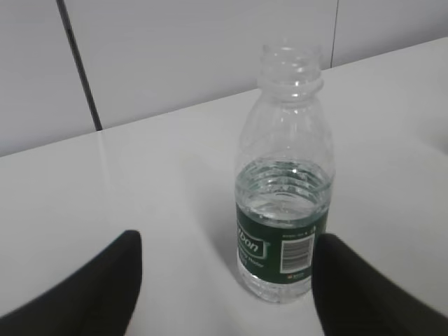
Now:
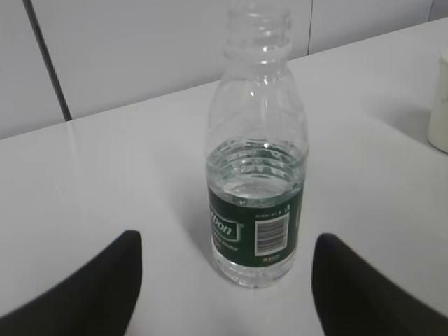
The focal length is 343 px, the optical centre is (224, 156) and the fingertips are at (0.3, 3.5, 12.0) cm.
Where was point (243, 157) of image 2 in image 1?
[269, 176]
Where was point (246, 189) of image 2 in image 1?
[272, 208]
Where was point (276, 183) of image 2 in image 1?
[302, 204]
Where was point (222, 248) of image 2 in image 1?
[247, 264]
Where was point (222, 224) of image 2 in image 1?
[249, 241]
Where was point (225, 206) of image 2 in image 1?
[252, 225]
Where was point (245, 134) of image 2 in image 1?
[273, 155]
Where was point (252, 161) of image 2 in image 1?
[278, 180]
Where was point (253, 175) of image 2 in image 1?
[278, 193]
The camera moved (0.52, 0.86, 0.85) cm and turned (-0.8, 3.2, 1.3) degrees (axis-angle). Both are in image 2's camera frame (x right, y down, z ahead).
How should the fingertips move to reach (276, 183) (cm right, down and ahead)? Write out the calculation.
Same point in image 1: (302, 204)
Lens distortion: small
With the camera's turn undone = (302, 204) rotated by (0.8, -3.2, -1.3) degrees = (283, 197)
Shift in y = 197 − 183 = 14 px
Pixels from centre = 197 − 156 = 41 px
Depth = (focal length × move down − pixels from centre × move ahead) / shift = (343 × 0.86 − 41 × 0.85) / 14 = (294.98 − 34.85) / 14 = 260.13 / 14 = 18.6 cm
Right of the camera = (x − centre x) × depth / focal length = (276 − 224) × 18.6 / 343 = 2.8 cm
Down from the camera = (y − centre y) × depth / focal length = (183 − 156) × 18.6 / 343 = 1.5 cm
Offset = (right, down, depth) − fingertips = (2.8, 1.5, 18.6) − (0.3, 3.5, 12.0) = (2.5, -2.0, 6.6) cm
Is that point where the fingertips would close? no
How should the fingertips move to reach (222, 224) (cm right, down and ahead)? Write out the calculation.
Same point in image 1: (249, 241)
Lens distortion: small
With the camera's turn undone = (249, 241) rotated by (0.8, -3.2, -1.3) degrees = (232, 235)
Shift in y = 235 − 224 = 11 px
Pixels from centre = 235 − 156 = 79 px
Depth = (focal length × move down − pixels from centre × move ahead) / shift = (343 × 0.86 − 79 × 0.85) / 11 = (294.98 − 67.15) / 11 = 227.83 / 11 = 20.7 cm
Right of the camera = (x − centre x) × depth / focal length = (222 − 224) × 20.7 / 343 = -0.1 cm
Down from the camera = (y − centre y) × depth / focal length = (224 − 156) × 20.7 / 343 = 4.1 cm
Offset = (right, down, depth) − fingertips = (-0.1, 4.1, 20.7) − (0.3, 3.5, 12.0) = (-0.4, 0.6, 8.7) cm
Is that point where the fingertips would close? no
